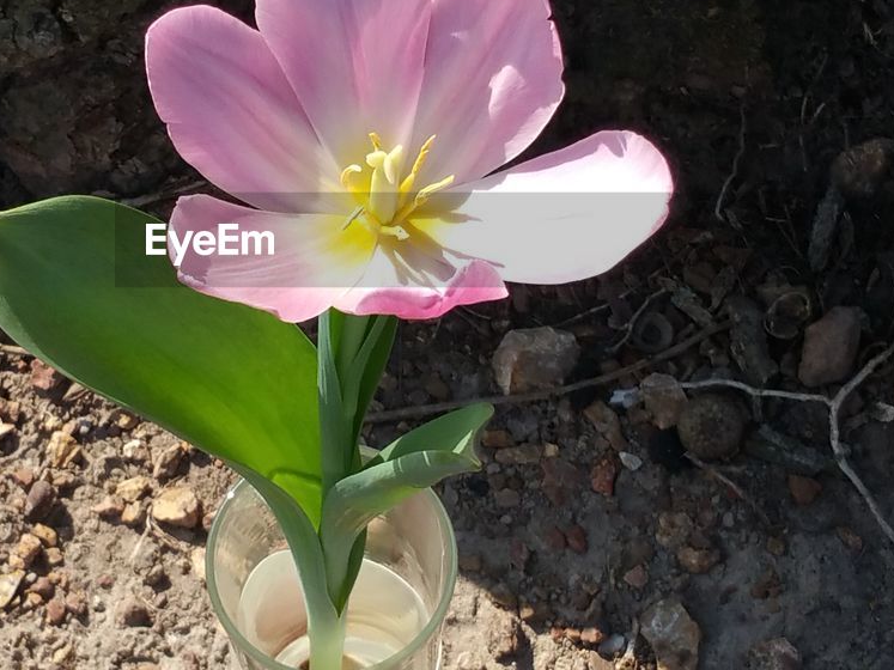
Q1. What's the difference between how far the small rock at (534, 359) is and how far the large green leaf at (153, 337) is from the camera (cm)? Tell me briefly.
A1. Close to 18.8 centimeters.

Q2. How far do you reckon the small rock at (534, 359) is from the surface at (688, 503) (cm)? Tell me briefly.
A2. Straight line: 7.1 centimeters.

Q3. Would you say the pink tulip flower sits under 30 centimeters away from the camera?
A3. no

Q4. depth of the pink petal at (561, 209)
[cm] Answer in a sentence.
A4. Its depth is about 38.6 centimeters.

